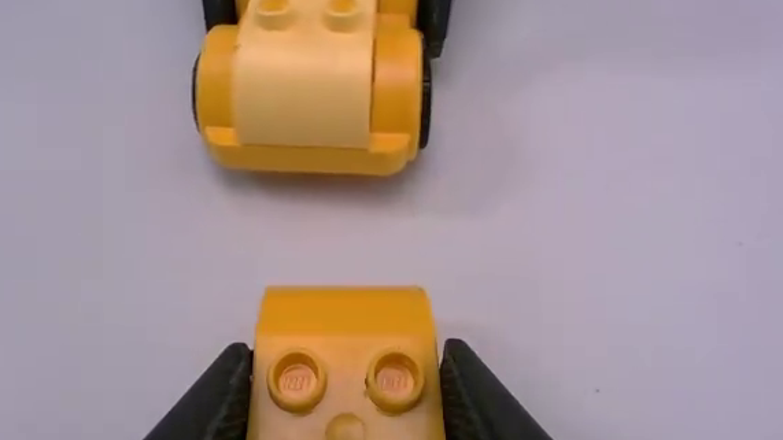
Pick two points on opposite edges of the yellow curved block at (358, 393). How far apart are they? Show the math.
Actual span ≈ 3.0 cm
Edge pixels: (253, 393), (439, 393)
Apparent span = 439 − 253 = 186 px
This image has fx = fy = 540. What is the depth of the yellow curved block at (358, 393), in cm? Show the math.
Distance = focal length × actual span / apparent span = 540 × 3.0 / 186 = 8.7 cm
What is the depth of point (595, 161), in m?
0.156
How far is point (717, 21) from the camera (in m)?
0.197
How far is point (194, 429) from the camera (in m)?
0.065
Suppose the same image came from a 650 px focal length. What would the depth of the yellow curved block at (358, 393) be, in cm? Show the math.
Distance = focal length × actual span / apparent span = 650 × 3.0 / 186 = 10.5 cm
